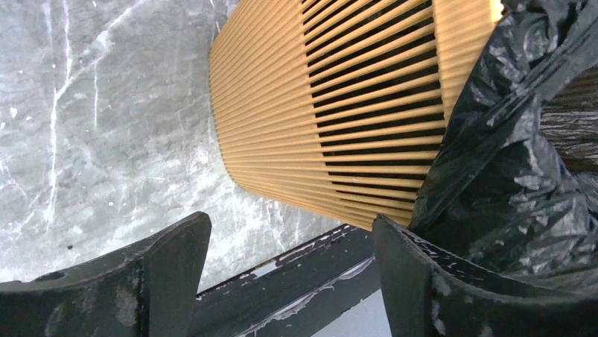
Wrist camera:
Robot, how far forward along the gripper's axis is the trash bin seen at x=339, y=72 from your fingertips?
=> 68 millimetres
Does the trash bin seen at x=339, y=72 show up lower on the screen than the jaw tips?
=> no
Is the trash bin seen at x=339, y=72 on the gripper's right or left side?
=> right
